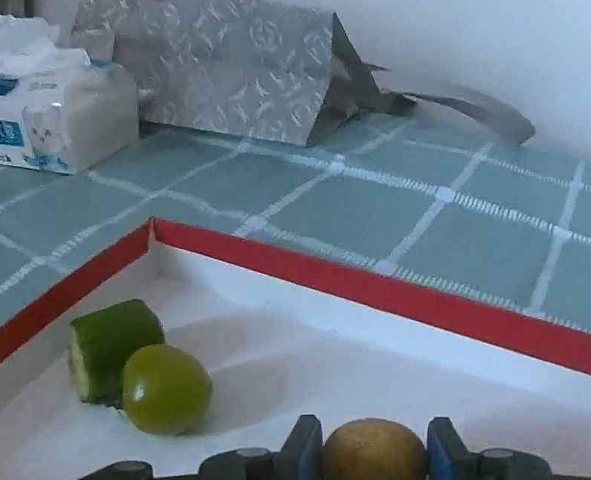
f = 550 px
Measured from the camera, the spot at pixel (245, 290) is 28.0cm away.
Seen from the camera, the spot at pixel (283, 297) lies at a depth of 27.1cm.
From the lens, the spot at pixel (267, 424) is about 21.4cm away.
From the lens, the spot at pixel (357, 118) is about 54.3cm away.
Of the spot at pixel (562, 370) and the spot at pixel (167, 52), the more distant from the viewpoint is the spot at pixel (167, 52).
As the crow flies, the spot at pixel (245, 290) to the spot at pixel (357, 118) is 31.3cm.
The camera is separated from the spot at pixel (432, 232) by 35.6cm.
